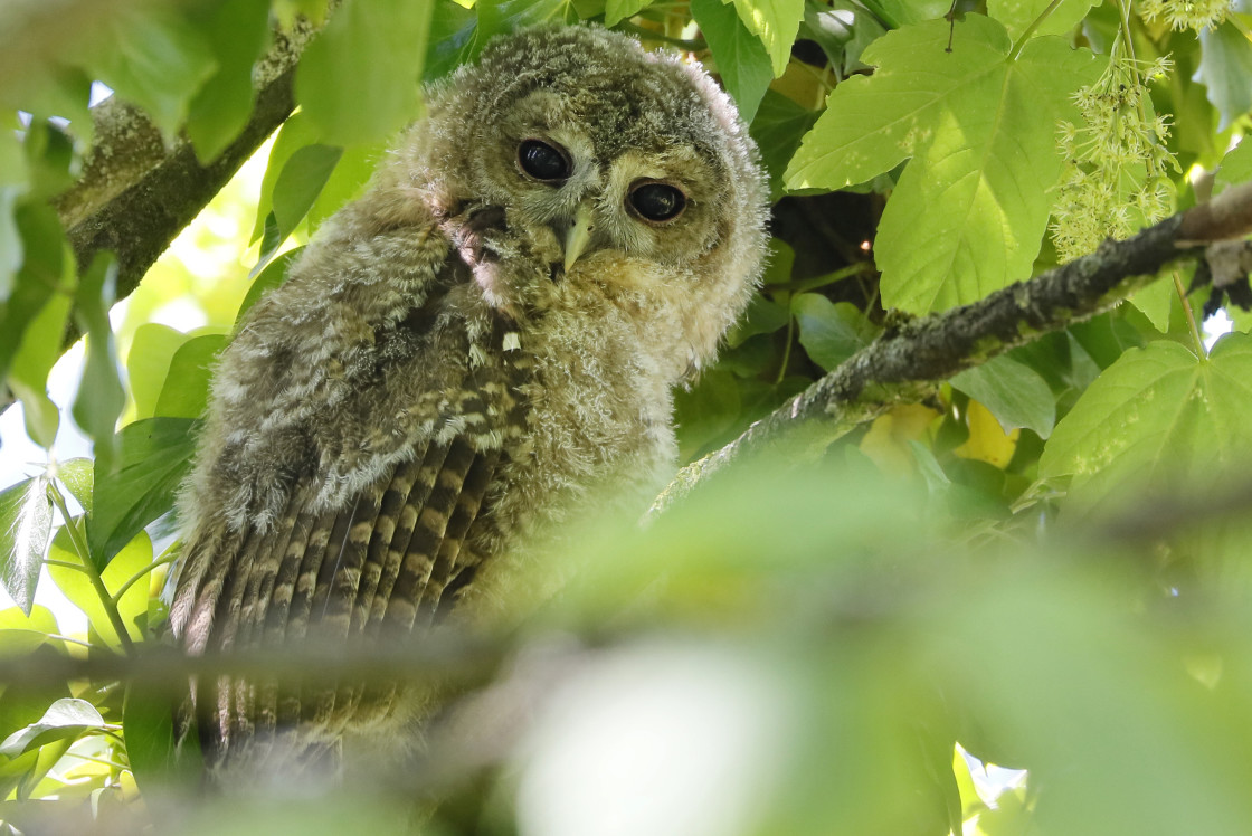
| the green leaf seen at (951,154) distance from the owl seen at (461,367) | 158 mm |
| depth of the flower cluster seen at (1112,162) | 463 mm |
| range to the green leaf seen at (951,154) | 482 mm |
